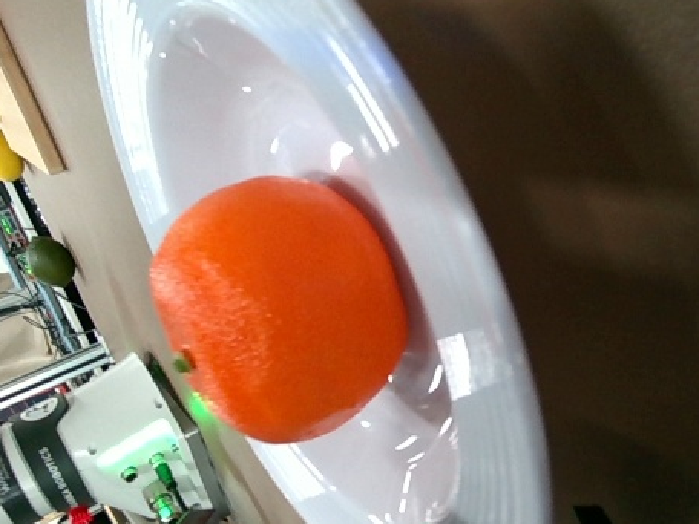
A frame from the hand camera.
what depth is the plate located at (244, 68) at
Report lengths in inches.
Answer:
Roughly 6.2 inches
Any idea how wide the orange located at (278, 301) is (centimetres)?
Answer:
Roughly 5.9 centimetres
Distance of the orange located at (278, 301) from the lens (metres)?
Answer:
Roughly 0.140 metres
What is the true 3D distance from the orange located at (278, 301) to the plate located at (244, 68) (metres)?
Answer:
Roughly 0.066 metres
